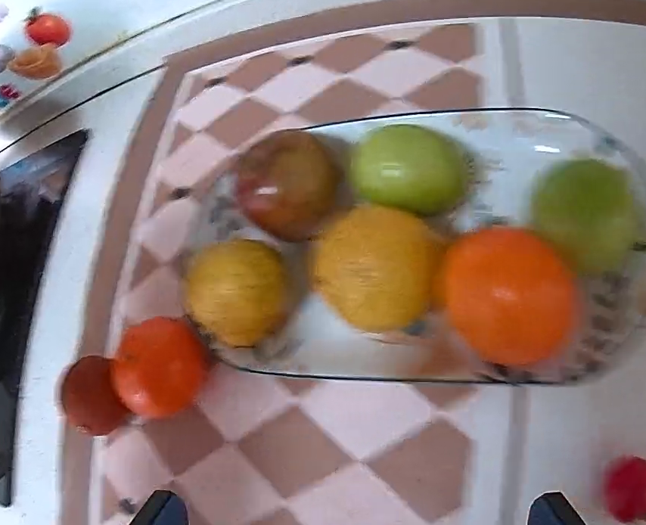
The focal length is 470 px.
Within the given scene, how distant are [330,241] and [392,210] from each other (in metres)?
0.032

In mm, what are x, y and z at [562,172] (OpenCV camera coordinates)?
(109, -47, 197)

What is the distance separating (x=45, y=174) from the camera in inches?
18.69

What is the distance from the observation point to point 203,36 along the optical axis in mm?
420

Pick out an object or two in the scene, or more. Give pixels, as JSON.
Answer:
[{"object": "glass fruit plate", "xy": [511, 120]}]

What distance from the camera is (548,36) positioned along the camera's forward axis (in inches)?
11.59

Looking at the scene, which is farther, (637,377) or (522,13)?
(522,13)

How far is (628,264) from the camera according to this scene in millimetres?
203

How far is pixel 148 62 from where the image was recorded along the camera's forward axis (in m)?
0.453

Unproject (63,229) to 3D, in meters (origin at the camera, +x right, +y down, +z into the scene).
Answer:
(-0.260, -0.046, 0.423)

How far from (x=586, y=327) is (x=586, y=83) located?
178 mm

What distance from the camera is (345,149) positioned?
0.288 meters

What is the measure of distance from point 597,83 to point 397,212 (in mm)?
191

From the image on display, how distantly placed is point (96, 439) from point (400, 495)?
0.775 feet

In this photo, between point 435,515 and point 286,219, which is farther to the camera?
point 286,219

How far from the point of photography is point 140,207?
37.7 cm

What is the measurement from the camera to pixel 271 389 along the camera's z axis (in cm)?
26.9

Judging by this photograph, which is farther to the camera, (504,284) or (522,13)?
(522,13)
